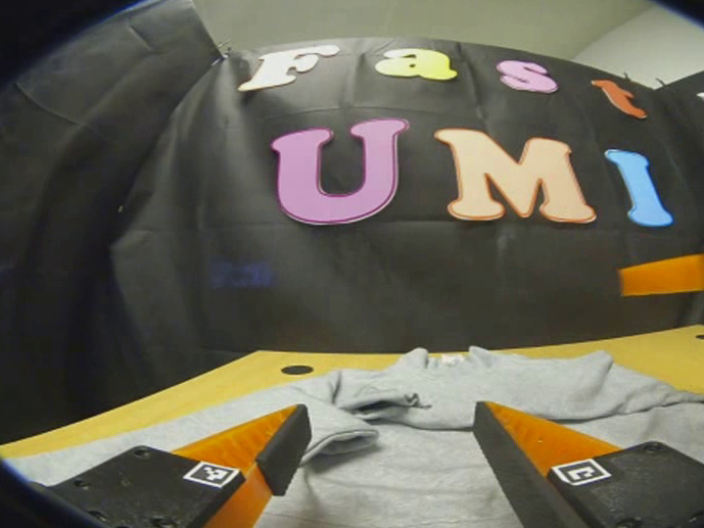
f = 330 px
1. Can you tell how far the point at (339,116) is from the camera, in metres?
Approx. 0.721 m
2. Report the depth value at the point at (231,260). I need it in metres.
Approx. 0.688 m
3. I want to know how far the point at (397,264) is from the camera. I need it in metres.
Approx. 0.673 m
4. Tell me the distance from the viewpoint to the point at (585,130). I need it in metres.
Approx. 0.646 m
5. How far is the point at (121,248) from me, looking through this camera, in metres?
Approx. 0.698 m
